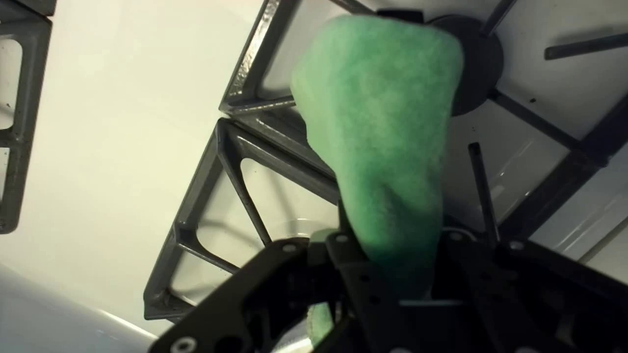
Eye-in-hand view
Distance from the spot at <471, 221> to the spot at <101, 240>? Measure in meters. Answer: 0.346 meters
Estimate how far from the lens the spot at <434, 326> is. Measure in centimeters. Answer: 8.8 centimeters
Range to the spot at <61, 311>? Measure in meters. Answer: 0.397 meters
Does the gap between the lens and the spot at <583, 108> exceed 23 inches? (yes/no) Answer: no
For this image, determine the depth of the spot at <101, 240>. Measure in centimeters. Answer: 35.1 centimeters
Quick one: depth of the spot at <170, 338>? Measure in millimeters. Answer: 83 millimeters
